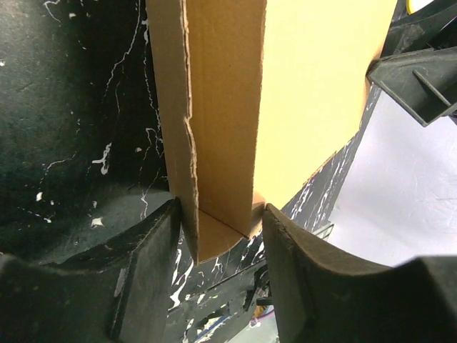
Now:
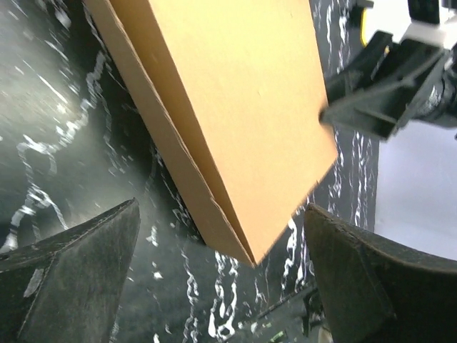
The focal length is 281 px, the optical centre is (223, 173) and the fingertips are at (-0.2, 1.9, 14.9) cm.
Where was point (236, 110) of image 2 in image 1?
out of view
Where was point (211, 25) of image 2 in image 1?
out of view
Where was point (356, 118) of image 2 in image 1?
[407, 85]
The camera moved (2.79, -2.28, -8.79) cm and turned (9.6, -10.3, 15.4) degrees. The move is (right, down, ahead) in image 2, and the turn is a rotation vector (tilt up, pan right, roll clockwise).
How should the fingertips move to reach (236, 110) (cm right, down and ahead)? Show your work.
Same point in image 1: out of view, so can't triangulate
Depth ≈ 19.8 cm
Right of the camera = (x - centre x) · depth / focal length = (236 - 223) · 19.8 / 281 = 0.9 cm
Down from the camera = (y - centre y) · depth / focal length = (110 - 173) · 19.8 / 281 = -4.4 cm
From the fingertips = (right, down, depth) - fingertips = (0.9, -4.4, 19.8) - (-0.2, 1.9, 14.9) = (1.1, -6.3, 4.9) cm
Between the fingers? no
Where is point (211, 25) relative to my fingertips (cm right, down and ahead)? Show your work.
Same point in image 1: out of view, so can't triangulate
Depth ≈ 17.5 cm
Right of the camera = (x - centre x) · depth / focal length = (211 - 223) · 17.5 / 281 = -0.7 cm
Down from the camera = (y - centre y) · depth / focal length = (25 - 173) · 17.5 / 281 = -9.2 cm
From the fingertips = (right, down, depth) - fingertips = (-0.7, -9.2, 17.5) - (-0.2, 1.9, 14.9) = (-0.5, -11.1, 2.6) cm
Between the fingers? no
